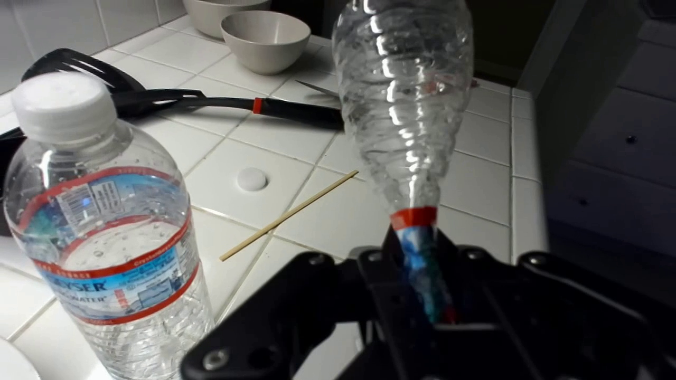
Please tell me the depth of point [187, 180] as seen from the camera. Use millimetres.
Approx. 403 millimetres
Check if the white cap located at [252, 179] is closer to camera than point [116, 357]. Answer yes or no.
No
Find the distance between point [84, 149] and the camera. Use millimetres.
Approx. 138 millimetres
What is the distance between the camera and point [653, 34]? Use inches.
Approx. 42.7 inches
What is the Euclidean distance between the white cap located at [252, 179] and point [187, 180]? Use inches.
Approx. 2.6 inches
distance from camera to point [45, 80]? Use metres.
Approx. 0.135 metres
